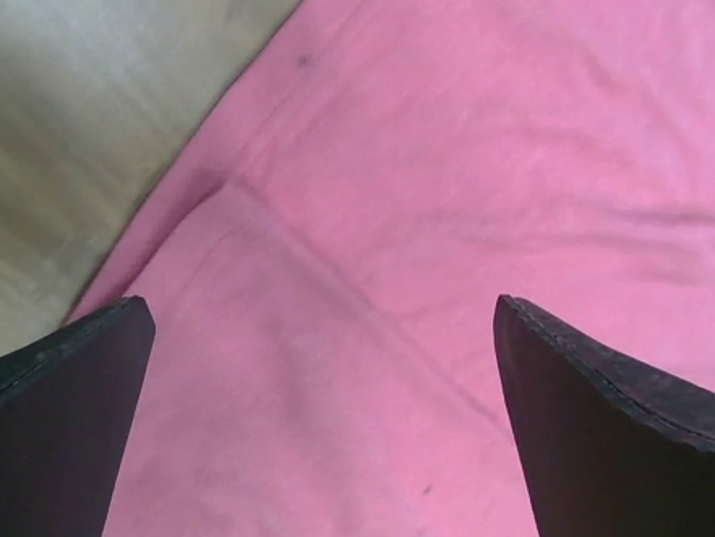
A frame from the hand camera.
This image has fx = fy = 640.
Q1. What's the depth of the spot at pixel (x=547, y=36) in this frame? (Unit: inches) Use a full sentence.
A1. From where the picture was taken, the spot at pixel (x=547, y=36) is about 9.6 inches away.

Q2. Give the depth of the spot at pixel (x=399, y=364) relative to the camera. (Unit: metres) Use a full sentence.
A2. The spot at pixel (x=399, y=364) has a depth from the camera of 0.253 metres.

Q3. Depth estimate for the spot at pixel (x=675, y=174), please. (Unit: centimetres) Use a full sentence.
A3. The spot at pixel (x=675, y=174) is at a depth of 30.2 centimetres.

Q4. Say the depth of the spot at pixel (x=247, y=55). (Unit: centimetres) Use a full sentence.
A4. The z-distance from the camera to the spot at pixel (x=247, y=55) is 19.3 centimetres.

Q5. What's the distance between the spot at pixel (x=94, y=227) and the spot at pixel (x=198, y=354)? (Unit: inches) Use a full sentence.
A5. The real-world distance between the spot at pixel (x=94, y=227) and the spot at pixel (x=198, y=354) is approximately 2.1 inches.

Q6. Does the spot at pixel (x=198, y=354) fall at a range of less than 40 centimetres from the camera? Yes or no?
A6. Yes

